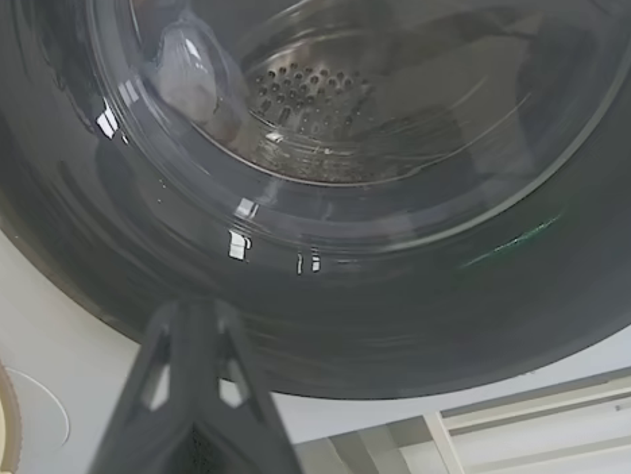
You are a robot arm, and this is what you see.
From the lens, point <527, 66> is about 39.6 centimeters away.
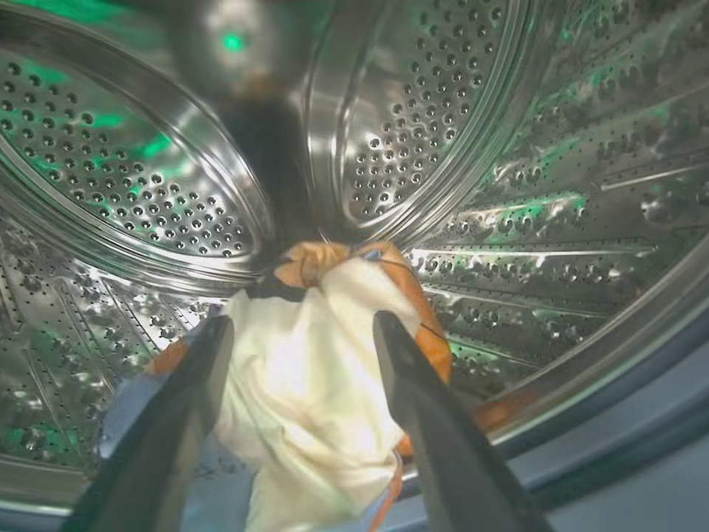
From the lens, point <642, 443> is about 12.0 centimeters away.
